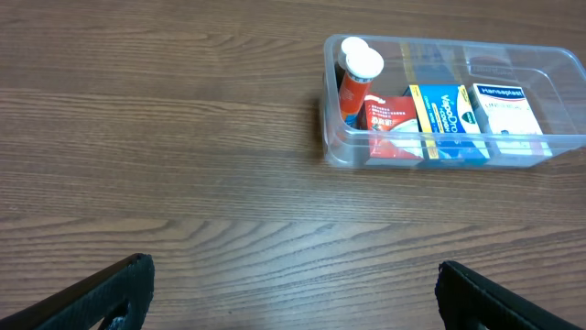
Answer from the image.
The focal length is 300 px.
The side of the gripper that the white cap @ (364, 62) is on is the right.
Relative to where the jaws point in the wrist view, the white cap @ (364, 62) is 0.04 metres up.
